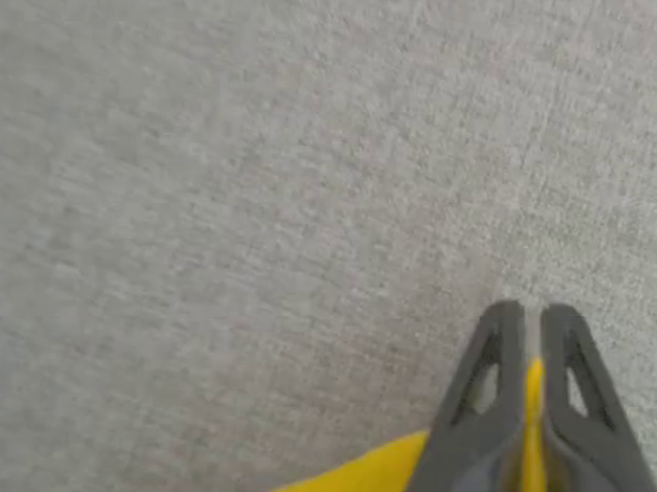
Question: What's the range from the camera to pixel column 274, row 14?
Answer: about 13.4 centimetres

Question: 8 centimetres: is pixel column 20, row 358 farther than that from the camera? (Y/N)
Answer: Y

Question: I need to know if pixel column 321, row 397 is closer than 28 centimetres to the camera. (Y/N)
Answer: Y

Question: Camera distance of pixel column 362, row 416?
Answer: about 11.3 centimetres

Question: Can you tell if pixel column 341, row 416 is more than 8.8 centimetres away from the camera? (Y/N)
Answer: Y

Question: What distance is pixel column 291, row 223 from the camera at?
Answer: about 12.2 centimetres

